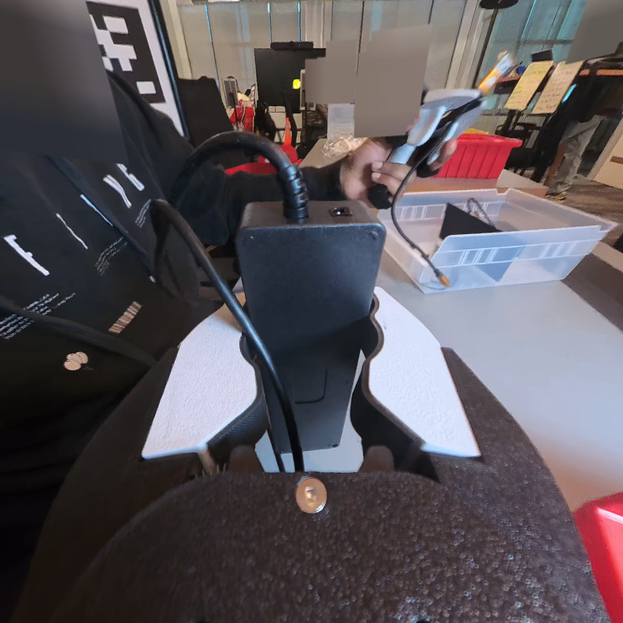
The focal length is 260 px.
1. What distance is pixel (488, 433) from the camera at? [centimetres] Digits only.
6.4
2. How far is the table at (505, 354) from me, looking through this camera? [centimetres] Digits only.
32.2
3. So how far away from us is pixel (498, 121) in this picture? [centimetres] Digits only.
444.1
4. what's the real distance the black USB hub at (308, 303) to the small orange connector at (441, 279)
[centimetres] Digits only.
36.5
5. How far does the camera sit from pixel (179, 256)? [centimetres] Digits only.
35.4
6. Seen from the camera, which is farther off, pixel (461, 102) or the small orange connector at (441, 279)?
small orange connector at (441, 279)
